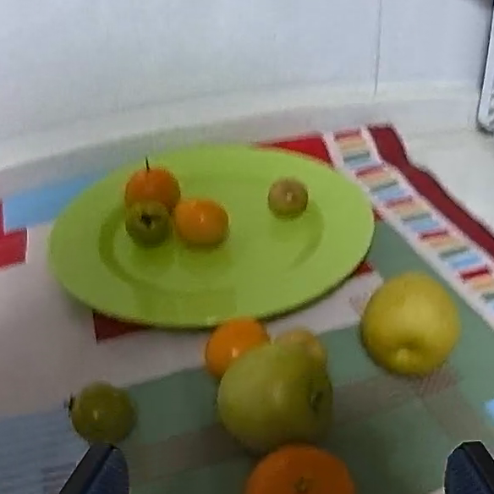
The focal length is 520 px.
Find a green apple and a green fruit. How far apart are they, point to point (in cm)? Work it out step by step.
Green apple: at (408, 327), depth: about 24.0 cm
Green fruit: at (271, 392), depth: about 20.3 cm
Difference in the image plane: about 6.7 cm
Depth difference = 24.0 - 20.3 = 3.7 cm
Straight-line distance = sqrt(difference in the image plane^2 + depth difference^2) = sqrt(6.7^2 + 3.7^2) = 7.7 cm
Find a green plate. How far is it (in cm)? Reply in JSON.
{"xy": [271, 266], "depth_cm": 32.6}
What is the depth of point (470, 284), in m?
0.323
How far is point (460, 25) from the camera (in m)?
0.464
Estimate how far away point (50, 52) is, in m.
0.351
